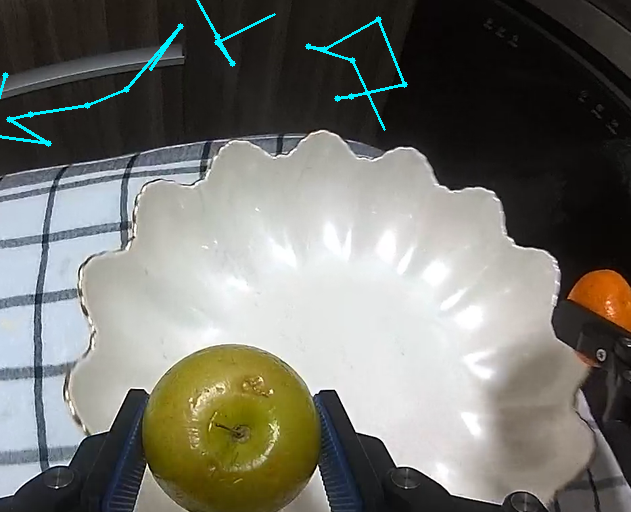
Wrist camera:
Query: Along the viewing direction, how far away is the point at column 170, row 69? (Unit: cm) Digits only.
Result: 61.2
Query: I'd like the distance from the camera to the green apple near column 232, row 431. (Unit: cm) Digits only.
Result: 8.5
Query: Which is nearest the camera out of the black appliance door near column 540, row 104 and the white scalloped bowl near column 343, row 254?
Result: white scalloped bowl
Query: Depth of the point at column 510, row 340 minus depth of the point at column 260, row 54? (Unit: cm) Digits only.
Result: -41.8
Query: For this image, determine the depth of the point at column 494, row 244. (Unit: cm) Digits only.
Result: 26.8
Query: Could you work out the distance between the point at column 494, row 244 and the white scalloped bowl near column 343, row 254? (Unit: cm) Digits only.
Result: 10.7
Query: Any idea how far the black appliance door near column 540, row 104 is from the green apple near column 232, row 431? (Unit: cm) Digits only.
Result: 58.5
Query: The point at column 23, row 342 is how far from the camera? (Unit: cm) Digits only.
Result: 20.5
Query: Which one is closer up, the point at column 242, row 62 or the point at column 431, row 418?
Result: point at column 431, row 418
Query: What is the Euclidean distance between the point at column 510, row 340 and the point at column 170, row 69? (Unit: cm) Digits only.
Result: 62.9
